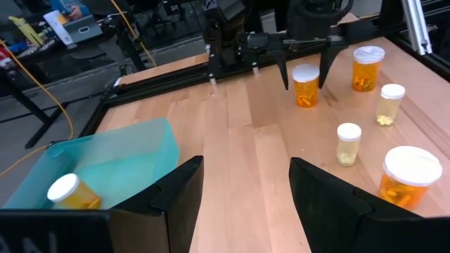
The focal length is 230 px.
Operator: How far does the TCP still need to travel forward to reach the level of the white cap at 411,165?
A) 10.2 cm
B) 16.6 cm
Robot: A
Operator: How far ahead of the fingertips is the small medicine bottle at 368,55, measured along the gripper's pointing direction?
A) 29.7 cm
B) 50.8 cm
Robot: A
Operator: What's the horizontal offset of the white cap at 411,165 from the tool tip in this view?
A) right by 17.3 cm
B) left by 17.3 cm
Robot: A
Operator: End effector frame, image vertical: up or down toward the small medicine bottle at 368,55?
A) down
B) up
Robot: B
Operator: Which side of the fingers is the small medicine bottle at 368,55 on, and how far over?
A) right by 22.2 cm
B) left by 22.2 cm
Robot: A
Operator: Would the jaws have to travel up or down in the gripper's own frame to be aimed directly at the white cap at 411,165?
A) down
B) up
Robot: A
